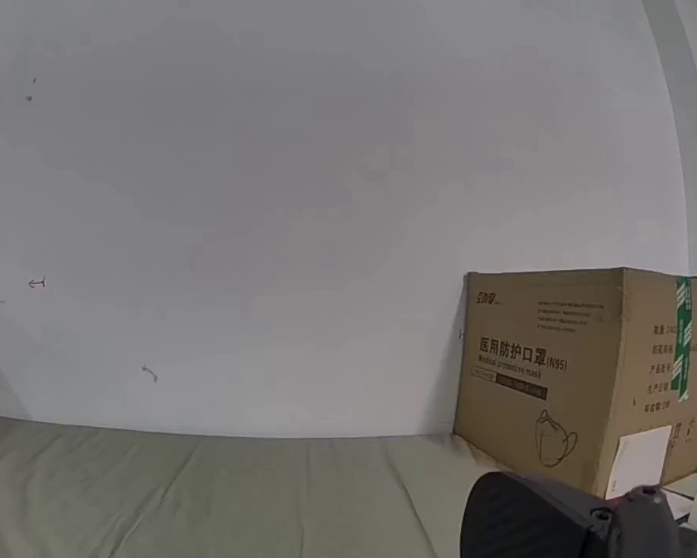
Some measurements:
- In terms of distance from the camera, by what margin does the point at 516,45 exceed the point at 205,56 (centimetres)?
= 37
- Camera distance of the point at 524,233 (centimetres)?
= 148
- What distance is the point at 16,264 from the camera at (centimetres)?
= 95
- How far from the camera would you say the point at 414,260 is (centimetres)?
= 134
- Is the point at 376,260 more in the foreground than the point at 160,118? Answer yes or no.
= no
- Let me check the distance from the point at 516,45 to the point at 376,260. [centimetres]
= 104
